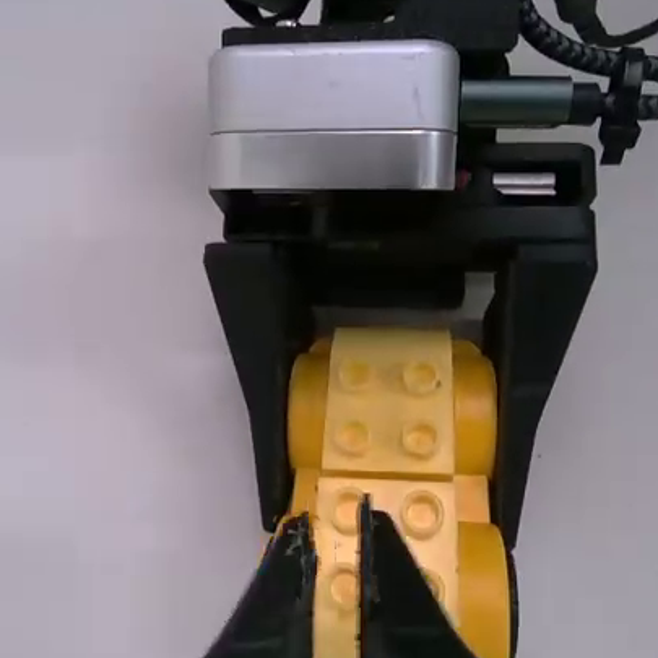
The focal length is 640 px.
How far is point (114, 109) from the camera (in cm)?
29.5
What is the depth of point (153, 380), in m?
0.216
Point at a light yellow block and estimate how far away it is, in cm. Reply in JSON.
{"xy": [390, 389], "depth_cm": 15.9}
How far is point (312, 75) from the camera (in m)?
0.121
